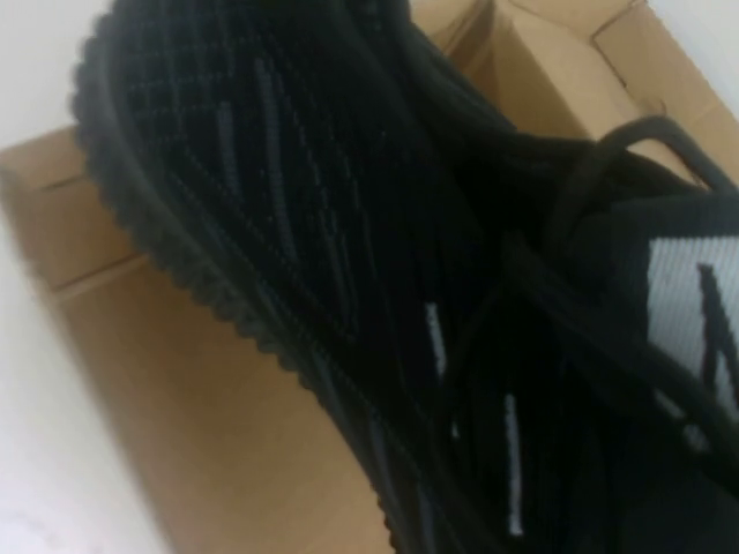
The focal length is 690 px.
Given the point at <62, 102> and the point at <706, 109>, return the one farther from the camera.
Answer: the point at <706, 109>
Given the point at <67, 496> and the point at <657, 52>, return the one farther from the camera.
Answer: the point at <657, 52>
Given the point at <61, 112> and the point at <537, 102>, return the one farther from the camera.
Answer: the point at <61, 112>
Tell me how far into the scene the point at <38, 335> sits, measured from the camera.
Answer: 327 millimeters
distance from the point at <657, 52> to the point at <61, 112>?
Answer: 357 millimeters
distance from the point at <62, 102> to the point at <537, 102>?
Answer: 246 millimeters
